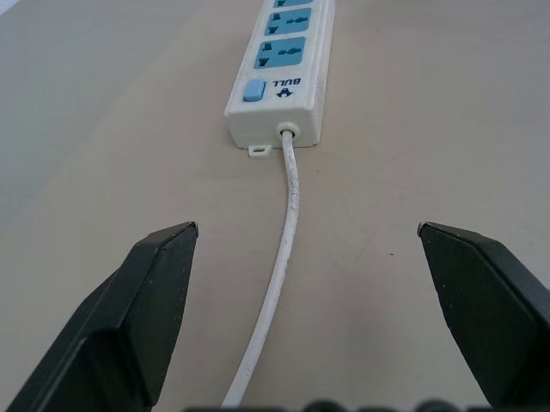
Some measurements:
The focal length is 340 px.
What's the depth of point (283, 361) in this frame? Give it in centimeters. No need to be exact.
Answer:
around 15 cm
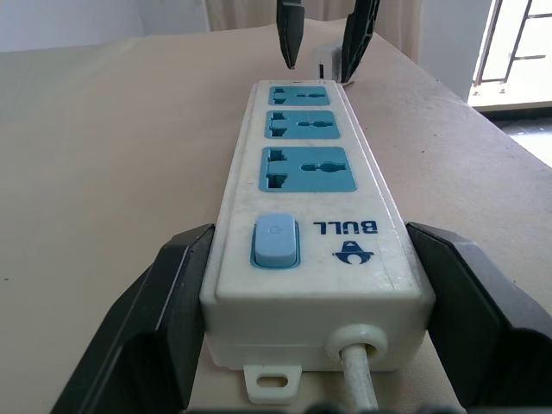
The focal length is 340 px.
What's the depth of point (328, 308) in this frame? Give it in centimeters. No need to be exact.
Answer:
around 8 cm
